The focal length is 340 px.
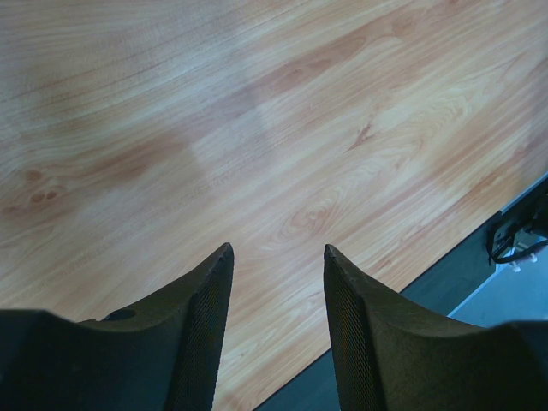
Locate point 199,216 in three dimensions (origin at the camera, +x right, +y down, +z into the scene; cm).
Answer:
(-4.7, 0.5, 19.9)

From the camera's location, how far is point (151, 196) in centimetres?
17.8

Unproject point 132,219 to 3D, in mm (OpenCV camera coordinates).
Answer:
(-79, 6, 178)

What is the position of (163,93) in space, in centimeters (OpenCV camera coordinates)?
(-5.6, -5.5, 16.0)

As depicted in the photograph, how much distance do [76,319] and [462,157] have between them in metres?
0.337

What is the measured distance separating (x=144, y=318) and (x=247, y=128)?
0.138 metres

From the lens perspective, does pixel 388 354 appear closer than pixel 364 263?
Yes

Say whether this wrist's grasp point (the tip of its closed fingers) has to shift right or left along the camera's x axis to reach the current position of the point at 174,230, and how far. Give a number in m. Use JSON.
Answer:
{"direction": "left", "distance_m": 0.060}

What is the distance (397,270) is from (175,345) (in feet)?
1.026

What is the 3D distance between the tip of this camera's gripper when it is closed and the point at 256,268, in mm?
95

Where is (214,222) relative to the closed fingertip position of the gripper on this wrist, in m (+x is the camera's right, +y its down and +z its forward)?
(-0.039, -0.012, 0.056)

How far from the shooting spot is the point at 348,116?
8.84 inches

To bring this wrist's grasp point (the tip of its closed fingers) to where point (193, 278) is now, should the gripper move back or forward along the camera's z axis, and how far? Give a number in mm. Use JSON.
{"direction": "back", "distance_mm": 47}

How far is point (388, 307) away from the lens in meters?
0.080

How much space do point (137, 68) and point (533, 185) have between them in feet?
1.592

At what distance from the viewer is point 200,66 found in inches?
6.42

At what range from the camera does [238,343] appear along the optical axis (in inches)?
10.40

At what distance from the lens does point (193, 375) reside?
8.2cm

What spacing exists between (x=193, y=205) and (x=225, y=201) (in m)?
0.020

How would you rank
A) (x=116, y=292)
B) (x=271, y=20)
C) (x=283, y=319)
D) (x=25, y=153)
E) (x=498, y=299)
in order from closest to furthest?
(x=25, y=153) → (x=271, y=20) → (x=116, y=292) → (x=283, y=319) → (x=498, y=299)

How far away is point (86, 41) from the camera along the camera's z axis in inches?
5.36

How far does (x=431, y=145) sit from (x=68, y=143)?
0.263m

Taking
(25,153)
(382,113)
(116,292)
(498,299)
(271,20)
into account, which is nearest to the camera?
(25,153)

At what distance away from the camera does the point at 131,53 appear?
146 millimetres

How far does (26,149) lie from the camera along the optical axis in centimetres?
14.1

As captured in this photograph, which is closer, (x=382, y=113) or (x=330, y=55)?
(x=330, y=55)

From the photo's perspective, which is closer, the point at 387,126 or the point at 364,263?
the point at 387,126
